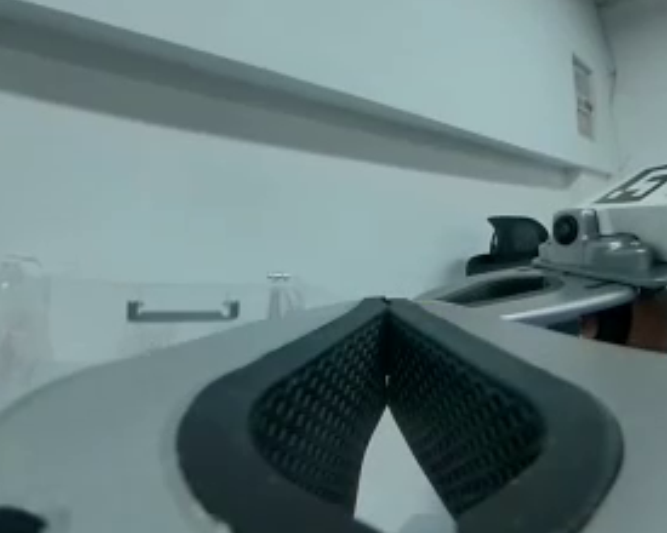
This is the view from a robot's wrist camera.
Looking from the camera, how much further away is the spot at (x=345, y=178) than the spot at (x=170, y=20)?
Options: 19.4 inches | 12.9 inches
19.4 inches
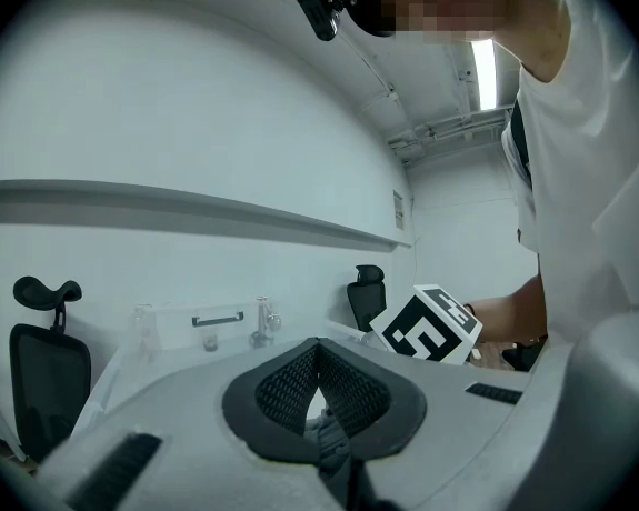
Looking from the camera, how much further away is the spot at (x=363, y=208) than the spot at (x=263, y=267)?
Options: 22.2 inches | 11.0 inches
22.2 inches
